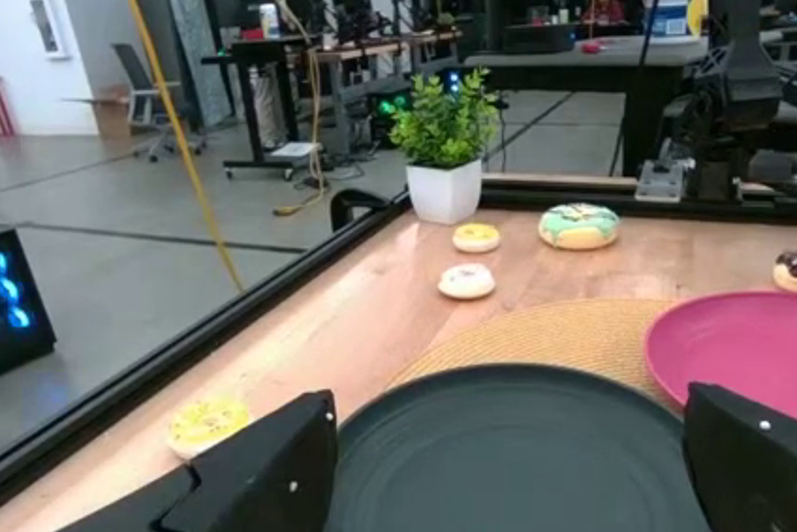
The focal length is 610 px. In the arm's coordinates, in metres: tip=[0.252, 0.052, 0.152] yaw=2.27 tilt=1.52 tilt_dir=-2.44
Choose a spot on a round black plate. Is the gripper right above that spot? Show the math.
Round black plate: at (515, 521)
Spot straight below the gripper: below the image
Gap right in the image ≈ 0.014 m
Gap up in the image ≈ 0.130 m
Image right, in the arm's axes = (cos(yaw), sin(yaw)) = (cos(2.27), sin(2.27)) = (-0.644, 0.765)
Image up, in the arm's axes = (-sin(yaw), cos(yaw)) = (-0.765, -0.644)
Move = gap right · image right + gap up · image up = 0.014 · (-0.644, 0.765) + 0.130 · (-0.765, -0.644) = (-0.108, -0.073) m
New position = tip + move = (0.252, 0.052) + (-0.108, -0.073) = (0.144, -0.021) m
Length of the move = √((-0.108)² + (-0.073)²) = 0.130 m
Lined up (within 0.02 m)? 0.130 ≥ 0.02, so no
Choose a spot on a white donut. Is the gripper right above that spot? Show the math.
White donut: at (467, 281)
Spot straight below the gripper: below the image
Gap right in the image ≈ -0.004 m
Gap up in the image ≈ 0.411 m
Image right, in the arm's axes = (cos(yaw), sin(yaw)) = (cos(2.27), sin(2.27)) = (-0.644, 0.765)
Image up, in the arm's axes = (-sin(yaw), cos(yaw)) = (-0.765, -0.644)
Move = gap right · image right + gap up · image up = -0.004 · (-0.644, 0.765) + 0.411 · (-0.765, -0.644) = (-0.312, -0.268) m
New position = tip + move = (0.252, 0.052) + (-0.312, -0.268) = (-0.060, -0.216) m
Length of the move = √((-0.312)² + (-0.268)²) = 0.411 m
Lined up (within 0.02 m)? 0.411 ≥ 0.02, so no
